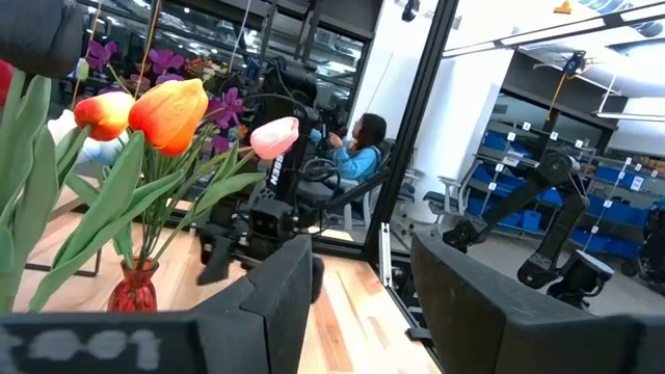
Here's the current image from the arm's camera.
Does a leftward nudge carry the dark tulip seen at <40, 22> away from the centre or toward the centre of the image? away from the centre
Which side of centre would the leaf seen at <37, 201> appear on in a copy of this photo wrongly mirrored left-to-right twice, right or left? left
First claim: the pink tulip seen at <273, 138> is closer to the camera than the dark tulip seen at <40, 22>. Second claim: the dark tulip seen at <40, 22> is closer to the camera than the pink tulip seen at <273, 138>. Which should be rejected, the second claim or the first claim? the first claim
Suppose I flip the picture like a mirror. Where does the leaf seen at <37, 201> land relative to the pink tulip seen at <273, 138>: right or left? right
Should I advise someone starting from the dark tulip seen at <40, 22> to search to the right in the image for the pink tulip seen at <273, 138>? yes
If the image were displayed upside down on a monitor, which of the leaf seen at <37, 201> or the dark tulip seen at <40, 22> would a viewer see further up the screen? the leaf
